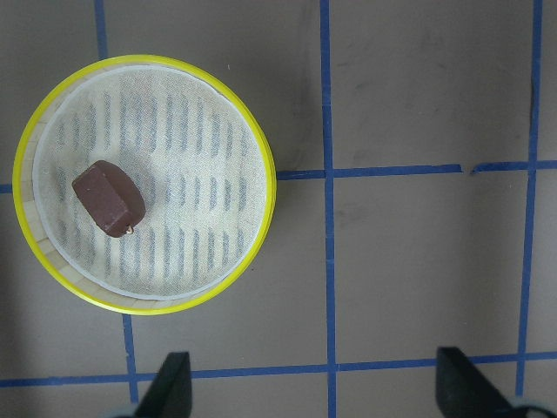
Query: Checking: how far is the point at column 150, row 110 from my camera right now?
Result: 361 mm from the camera.
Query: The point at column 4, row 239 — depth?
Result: The depth is 461 mm.
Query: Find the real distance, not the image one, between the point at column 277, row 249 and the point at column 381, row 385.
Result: 218 mm or so.
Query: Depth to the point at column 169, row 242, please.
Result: Estimated at 380 mm.
